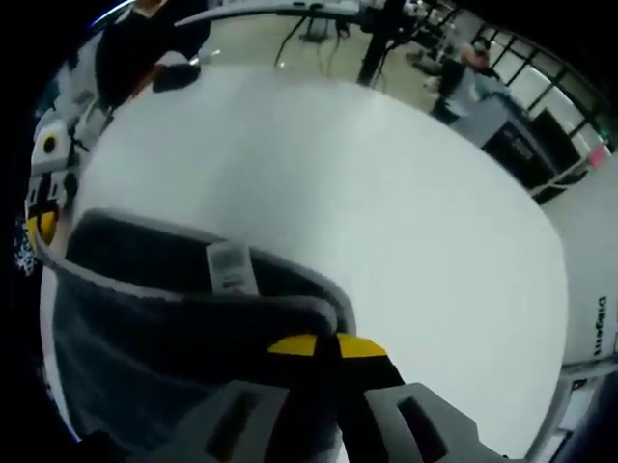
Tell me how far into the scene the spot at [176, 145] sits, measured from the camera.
roughly 16.2cm

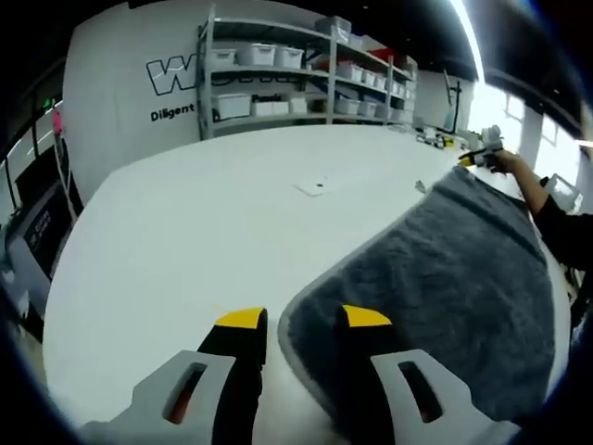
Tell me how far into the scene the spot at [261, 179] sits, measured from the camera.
roughly 33.3cm

